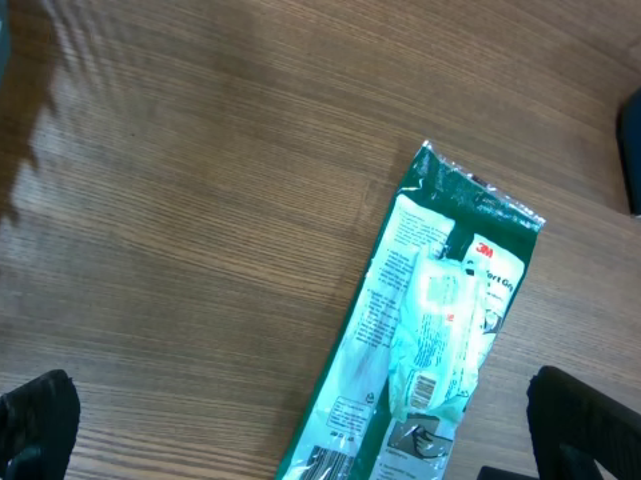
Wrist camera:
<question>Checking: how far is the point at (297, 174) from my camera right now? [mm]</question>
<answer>318 millimetres</answer>
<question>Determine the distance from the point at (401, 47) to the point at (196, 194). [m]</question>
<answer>0.197 metres</answer>
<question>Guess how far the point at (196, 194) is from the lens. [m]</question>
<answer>0.296 metres</answer>
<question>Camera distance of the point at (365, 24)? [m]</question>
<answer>0.334 metres</answer>
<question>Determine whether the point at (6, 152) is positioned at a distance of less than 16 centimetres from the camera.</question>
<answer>no</answer>
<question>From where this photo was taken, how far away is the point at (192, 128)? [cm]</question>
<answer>29.5 centimetres</answer>
